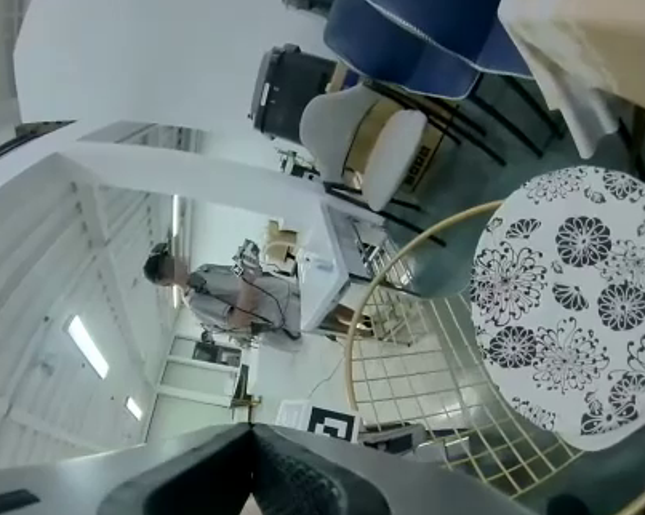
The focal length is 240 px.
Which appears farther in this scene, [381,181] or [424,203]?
[424,203]

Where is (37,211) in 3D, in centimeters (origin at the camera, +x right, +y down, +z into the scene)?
(-207.1, -49.9, 106.1)

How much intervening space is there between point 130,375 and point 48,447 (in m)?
2.049

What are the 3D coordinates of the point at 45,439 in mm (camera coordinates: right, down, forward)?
(-2691, 1736, 931)

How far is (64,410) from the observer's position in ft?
4.363

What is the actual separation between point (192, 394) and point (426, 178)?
14.969 feet

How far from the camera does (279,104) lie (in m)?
1.417

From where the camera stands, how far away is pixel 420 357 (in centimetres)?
136.0

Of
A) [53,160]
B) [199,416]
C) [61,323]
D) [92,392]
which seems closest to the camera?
[53,160]

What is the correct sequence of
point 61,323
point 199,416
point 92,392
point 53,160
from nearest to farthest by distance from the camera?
point 53,160, point 61,323, point 92,392, point 199,416

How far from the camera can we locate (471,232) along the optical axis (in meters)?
1.078

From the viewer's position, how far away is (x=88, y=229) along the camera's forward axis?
1.788 meters

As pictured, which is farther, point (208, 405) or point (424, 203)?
point (208, 405)

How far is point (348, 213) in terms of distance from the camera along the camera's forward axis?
63.67 inches

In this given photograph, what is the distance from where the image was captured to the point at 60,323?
4.588 feet

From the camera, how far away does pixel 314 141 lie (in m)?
1.217

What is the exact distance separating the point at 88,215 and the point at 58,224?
46.8 cm

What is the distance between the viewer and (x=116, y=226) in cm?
222.3

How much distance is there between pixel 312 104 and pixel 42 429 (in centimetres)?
352.5

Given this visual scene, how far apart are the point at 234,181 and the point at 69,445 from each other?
11.828 feet

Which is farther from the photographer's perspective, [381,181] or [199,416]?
[199,416]

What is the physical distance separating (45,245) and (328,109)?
7.539ft

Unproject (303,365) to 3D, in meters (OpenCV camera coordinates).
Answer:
(-0.211, 1.426, 3.016)
